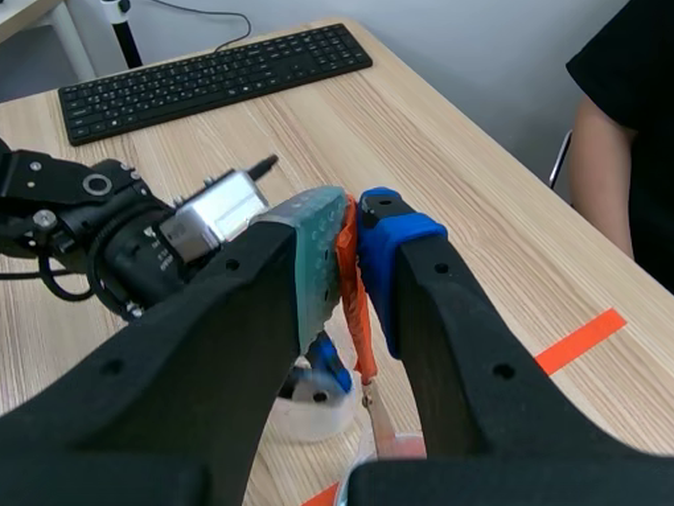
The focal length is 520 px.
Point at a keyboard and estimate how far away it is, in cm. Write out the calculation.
Location: (128, 101)
Edge pixels: (63, 118), (358, 44)
Size in pixels = √((358 − 63)² + (118 − 44)²) = 304 px
Actual size ≈ 41.8 cm
Depth = focal length × actual size ÷ size in pixels = 520 × 41.8 ÷ 304 = 71.5 cm
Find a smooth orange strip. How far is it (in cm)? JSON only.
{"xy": [608, 321], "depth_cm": 49.1}
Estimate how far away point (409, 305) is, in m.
0.096
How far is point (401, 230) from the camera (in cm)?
10.2
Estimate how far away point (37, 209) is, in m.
0.311
